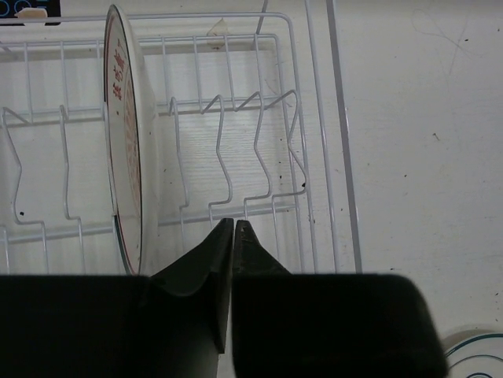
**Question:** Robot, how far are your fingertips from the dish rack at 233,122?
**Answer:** 19.3 centimetres

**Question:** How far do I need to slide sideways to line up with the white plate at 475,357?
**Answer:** 26.9 centimetres to the right

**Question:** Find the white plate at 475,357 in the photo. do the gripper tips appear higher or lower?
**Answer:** higher

